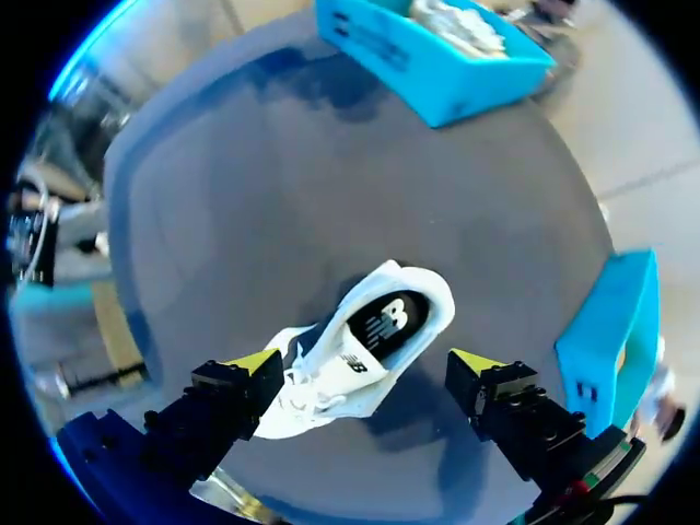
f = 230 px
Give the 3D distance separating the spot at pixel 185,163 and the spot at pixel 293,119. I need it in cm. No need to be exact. 20 centimeters.
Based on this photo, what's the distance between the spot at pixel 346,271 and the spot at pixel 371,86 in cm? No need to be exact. 30 centimeters.
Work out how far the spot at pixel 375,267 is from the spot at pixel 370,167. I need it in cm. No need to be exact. 13 centimeters.
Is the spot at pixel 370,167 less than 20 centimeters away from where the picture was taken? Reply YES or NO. NO.
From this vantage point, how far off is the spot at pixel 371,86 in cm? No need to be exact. 29 centimeters.
